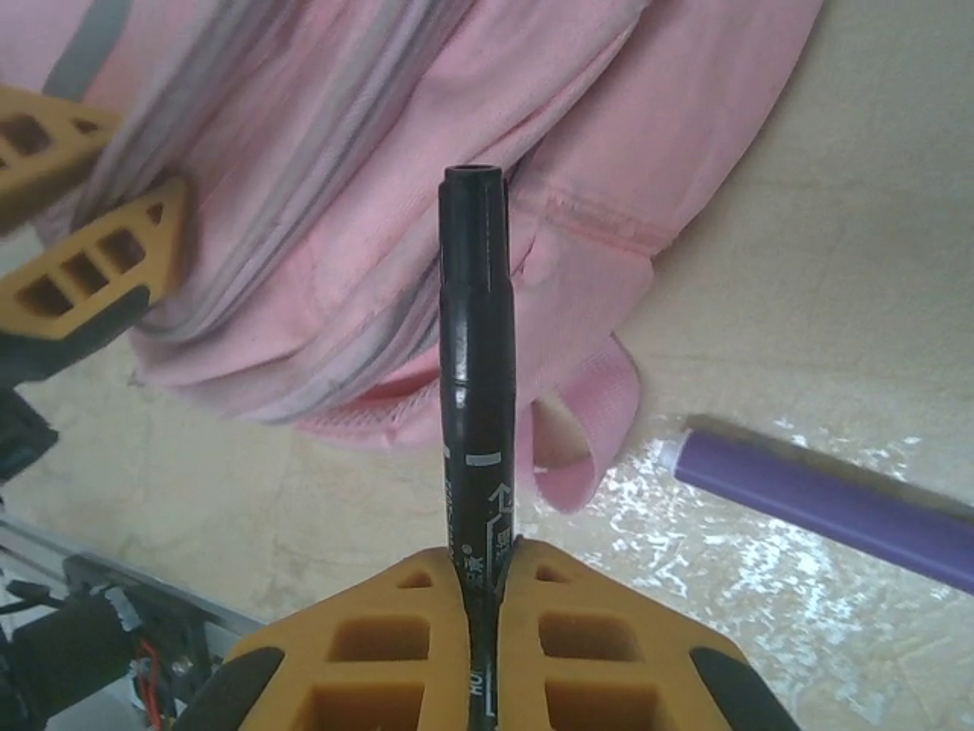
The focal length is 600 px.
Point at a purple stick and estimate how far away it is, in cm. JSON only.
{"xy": [822, 503], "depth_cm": 15.2}
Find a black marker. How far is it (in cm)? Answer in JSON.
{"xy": [475, 351], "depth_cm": 6.9}
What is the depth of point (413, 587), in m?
0.079
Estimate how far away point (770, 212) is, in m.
0.154
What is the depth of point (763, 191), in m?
0.154
